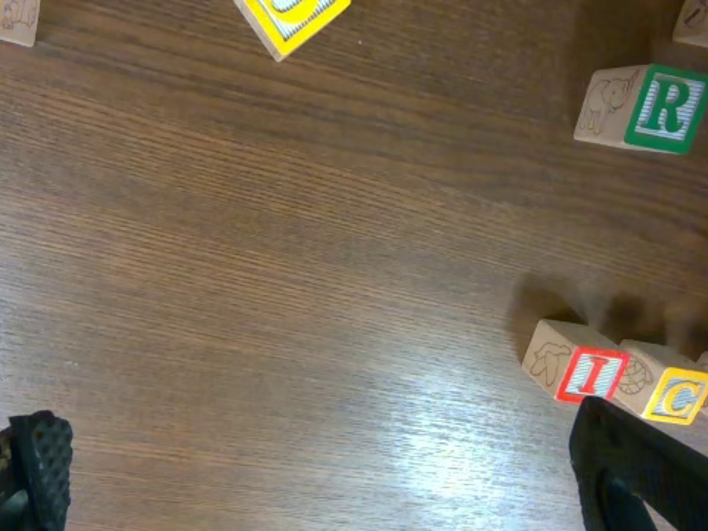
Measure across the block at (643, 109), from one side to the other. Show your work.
Actual span ≈ 3.1 cm
Edges: (637, 147), (652, 65)
Apparent span = √((652 − 637)² + (147 − 65)²) = 83 px
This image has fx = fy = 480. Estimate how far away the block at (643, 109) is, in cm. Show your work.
Depth = focal length × actual span / apparent span = 480 × 3.1 / 83 = 17.9 cm
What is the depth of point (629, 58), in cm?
20.9
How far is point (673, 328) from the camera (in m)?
0.26
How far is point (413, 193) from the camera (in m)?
0.22
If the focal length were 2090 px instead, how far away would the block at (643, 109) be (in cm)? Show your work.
Depth = focal length × actual span / apparent span = 2090 × 3.1 / 83 = 78.1 cm
